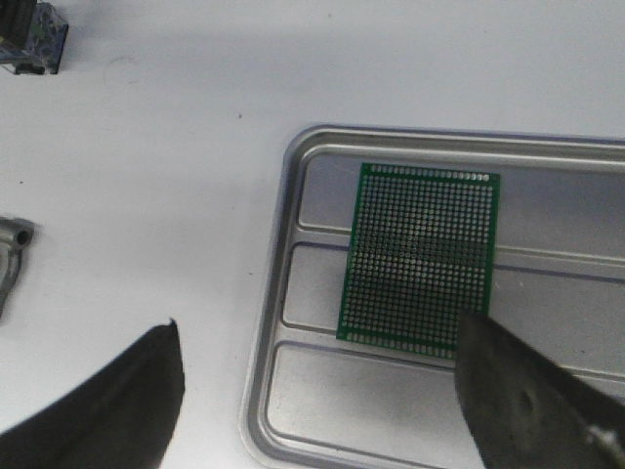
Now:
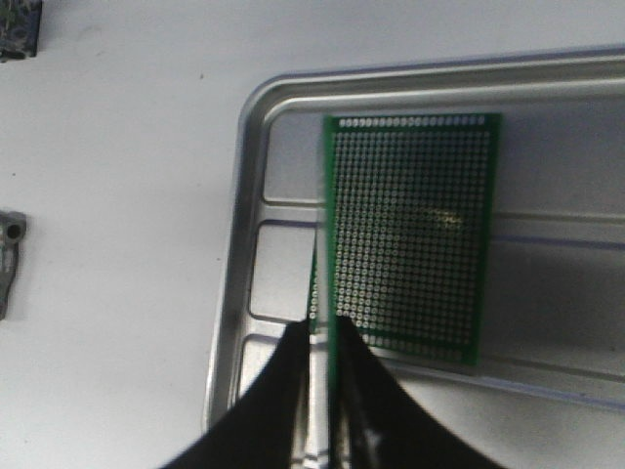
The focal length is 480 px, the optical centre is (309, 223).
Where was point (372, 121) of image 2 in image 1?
[399, 169]
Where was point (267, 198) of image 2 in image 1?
[302, 224]
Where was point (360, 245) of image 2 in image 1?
[388, 267]
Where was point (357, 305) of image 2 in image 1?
[385, 315]
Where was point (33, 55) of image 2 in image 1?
[55, 72]
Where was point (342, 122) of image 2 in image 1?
[373, 168]
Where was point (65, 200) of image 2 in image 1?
[84, 212]
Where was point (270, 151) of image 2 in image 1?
[308, 185]
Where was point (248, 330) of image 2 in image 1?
[280, 337]
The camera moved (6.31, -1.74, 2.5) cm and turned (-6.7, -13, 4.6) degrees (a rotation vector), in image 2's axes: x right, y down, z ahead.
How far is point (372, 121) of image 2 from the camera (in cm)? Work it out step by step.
In image 1: (399, 169)
Lens distortion: small
With the camera's turn undone = (399, 169) rotated by (6.7, 13, -4.6) degrees = (515, 92)
Disparity in x = 515 − 372 = 143 px
Pixels from centre = 515 − 309 = 206 px
Depth = (focal length × move right − pixels from centre × move ahead) / disparity = (480 × 6.31 − 206 × 2.5) / 143 = (3028.8 − 515) / 143 = 2513.8 / 143 = 17.6 cm
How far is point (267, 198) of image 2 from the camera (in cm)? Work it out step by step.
In image 1: (302, 224)
Lens distortion: small
With the camera's turn undone = (302, 224) rotated by (6.7, 13, -4.6) degrees = (411, 163)
Disparity in x = 411 − 267 = 144 px
Pixels from centre = 411 − 309 = 102 px
Depth = (focal length × move right − pixels from centre × move ahead) / disparity = (480 × 6.31 − 102 × 2.5) / 144 = (3028.8 − 255) / 144 = 2773.8 / 144 = 19.3 cm
